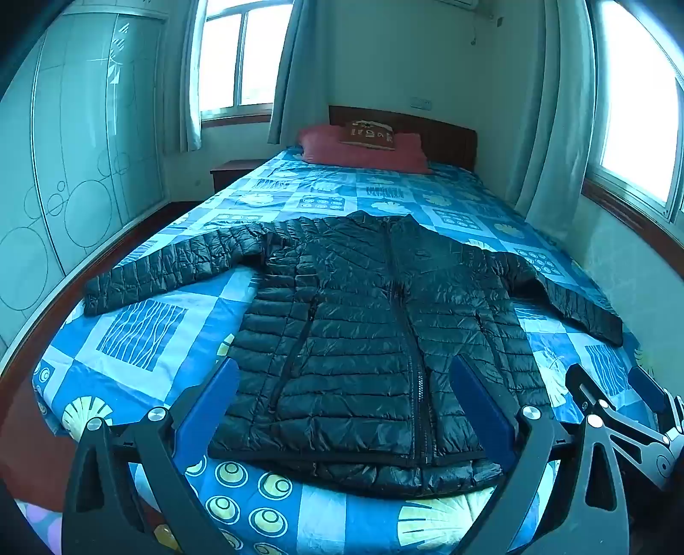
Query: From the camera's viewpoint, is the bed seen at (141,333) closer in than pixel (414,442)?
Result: No
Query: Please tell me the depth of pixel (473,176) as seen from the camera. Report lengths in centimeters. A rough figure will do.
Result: 161 cm
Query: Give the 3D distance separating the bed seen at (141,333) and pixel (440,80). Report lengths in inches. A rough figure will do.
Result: 89 in
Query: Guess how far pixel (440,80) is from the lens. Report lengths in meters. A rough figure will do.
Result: 1.43 m
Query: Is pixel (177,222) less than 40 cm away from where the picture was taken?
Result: No
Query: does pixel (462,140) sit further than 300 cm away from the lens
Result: No
